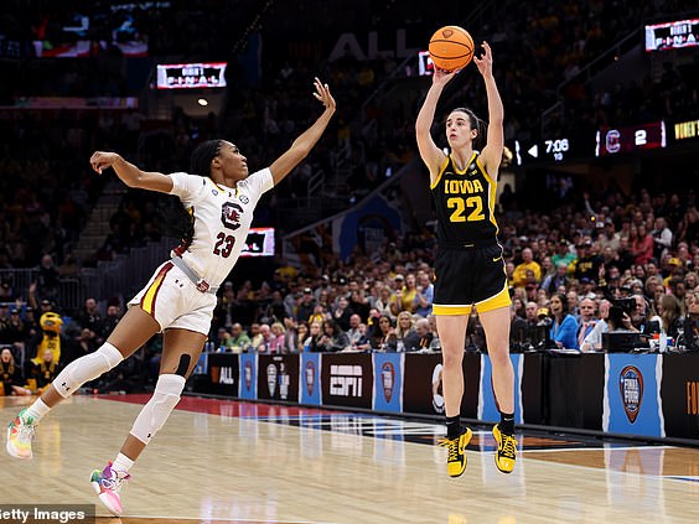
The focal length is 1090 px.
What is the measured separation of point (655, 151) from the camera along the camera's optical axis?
2395 centimetres

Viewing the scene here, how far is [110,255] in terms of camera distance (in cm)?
3095

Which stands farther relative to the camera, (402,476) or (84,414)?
(84,414)

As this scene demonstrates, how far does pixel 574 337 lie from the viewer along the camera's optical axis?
13.6 m

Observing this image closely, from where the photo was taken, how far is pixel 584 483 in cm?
788

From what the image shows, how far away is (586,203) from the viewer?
2288cm

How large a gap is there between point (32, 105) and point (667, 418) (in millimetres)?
28520

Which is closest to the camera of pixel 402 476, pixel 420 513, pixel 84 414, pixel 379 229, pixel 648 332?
pixel 420 513

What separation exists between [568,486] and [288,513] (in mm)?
2238

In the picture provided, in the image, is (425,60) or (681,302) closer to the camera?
(681,302)

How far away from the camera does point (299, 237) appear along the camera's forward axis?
102 ft

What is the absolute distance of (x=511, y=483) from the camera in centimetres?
785

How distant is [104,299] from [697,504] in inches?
984

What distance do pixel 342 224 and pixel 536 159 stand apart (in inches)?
287

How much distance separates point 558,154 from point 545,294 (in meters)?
9.10

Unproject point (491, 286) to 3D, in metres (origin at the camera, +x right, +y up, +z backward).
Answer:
(0.98, -0.17, -7.52)

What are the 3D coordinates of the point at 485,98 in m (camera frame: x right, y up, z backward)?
(3.65, 4.40, -29.19)

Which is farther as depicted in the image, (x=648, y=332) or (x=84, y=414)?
(x=84, y=414)

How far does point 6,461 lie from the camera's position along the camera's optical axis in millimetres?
9640

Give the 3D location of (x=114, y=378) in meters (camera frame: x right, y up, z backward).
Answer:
(-5.20, -2.58, -24.13)

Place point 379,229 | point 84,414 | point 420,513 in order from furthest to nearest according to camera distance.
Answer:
point 379,229 > point 84,414 > point 420,513

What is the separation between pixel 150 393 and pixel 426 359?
426 inches

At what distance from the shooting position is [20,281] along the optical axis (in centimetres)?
2929
